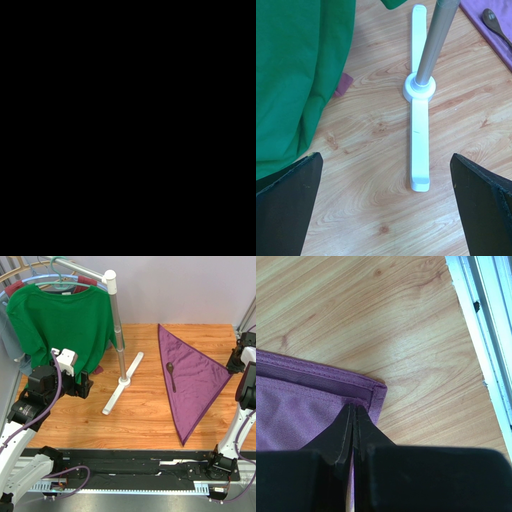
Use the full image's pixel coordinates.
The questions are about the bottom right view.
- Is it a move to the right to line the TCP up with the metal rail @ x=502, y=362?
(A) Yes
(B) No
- A
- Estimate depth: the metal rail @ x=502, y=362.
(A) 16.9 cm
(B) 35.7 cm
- A
